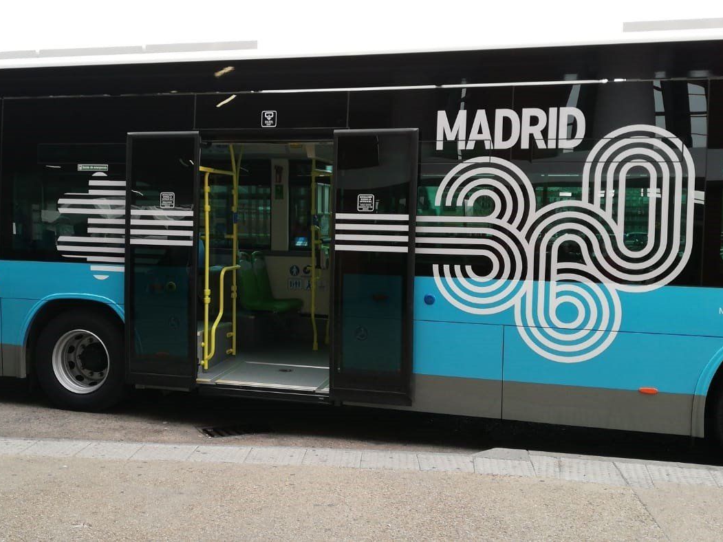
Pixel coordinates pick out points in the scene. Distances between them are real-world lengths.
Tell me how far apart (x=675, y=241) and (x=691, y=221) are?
169 millimetres

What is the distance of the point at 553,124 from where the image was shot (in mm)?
6046

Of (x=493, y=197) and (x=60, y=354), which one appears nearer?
(x=493, y=197)

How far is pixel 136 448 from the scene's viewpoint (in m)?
5.72

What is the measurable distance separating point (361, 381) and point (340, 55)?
253cm

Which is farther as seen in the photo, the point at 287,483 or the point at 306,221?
the point at 306,221

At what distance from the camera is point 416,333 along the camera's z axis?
6.38 meters

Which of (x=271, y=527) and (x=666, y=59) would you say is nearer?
(x=271, y=527)

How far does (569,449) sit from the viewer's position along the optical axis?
22.2ft

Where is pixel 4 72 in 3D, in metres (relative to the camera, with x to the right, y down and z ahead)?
(-3.18, -1.77, 7.23)

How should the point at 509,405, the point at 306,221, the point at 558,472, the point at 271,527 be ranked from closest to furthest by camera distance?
the point at 271,527
the point at 558,472
the point at 509,405
the point at 306,221

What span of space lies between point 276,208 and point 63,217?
8.21 ft

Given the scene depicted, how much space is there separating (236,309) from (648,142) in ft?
13.5

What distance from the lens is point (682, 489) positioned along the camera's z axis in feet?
16.3

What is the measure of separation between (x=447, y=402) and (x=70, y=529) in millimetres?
3089

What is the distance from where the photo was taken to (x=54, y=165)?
23.4 feet

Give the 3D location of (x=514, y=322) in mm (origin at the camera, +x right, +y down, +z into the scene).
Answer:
(1127, 378, 6200)

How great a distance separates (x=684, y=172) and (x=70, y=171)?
4913mm

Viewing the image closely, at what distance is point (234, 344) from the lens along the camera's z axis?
7.95 meters

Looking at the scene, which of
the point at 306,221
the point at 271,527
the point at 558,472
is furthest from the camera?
the point at 306,221

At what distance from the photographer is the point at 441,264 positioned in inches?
247

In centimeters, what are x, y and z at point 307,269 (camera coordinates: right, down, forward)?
(-59, -1, 905)

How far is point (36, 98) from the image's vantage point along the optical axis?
23.5 feet
